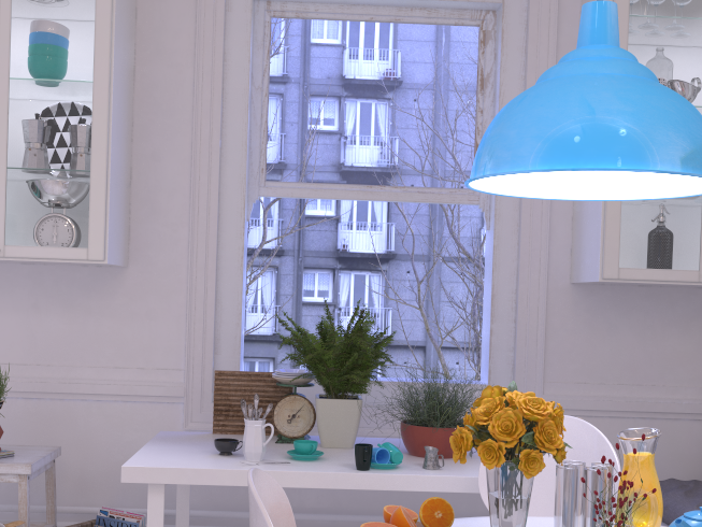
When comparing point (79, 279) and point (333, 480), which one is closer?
point (333, 480)

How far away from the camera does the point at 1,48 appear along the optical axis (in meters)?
3.45

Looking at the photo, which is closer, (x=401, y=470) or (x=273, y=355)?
(x=401, y=470)

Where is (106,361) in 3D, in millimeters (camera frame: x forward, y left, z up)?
(3816, 984, -397)

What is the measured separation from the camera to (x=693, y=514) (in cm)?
177

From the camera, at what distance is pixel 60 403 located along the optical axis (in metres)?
3.80

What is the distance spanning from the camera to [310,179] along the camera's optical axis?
402cm

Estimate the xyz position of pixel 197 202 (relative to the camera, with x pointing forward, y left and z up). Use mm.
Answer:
(3843, 618, 243)

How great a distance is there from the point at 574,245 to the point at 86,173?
75.6 inches

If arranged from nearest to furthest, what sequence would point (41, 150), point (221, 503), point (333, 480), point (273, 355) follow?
point (333, 480) → point (41, 150) → point (221, 503) → point (273, 355)

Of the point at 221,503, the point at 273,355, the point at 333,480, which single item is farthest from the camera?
the point at 273,355

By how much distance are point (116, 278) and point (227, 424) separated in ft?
2.59

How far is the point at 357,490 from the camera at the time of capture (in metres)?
3.84

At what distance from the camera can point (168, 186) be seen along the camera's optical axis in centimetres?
385

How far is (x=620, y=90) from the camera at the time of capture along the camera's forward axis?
1.95 meters

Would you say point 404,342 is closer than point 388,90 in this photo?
No

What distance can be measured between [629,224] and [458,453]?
183cm

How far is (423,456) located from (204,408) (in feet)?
3.51

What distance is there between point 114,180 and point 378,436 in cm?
145

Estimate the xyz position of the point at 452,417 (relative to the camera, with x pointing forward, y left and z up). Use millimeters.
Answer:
(3230, -344, -526)

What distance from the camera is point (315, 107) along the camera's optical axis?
13.2 feet

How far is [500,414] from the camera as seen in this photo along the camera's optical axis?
1.93m

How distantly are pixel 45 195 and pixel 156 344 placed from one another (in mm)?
762
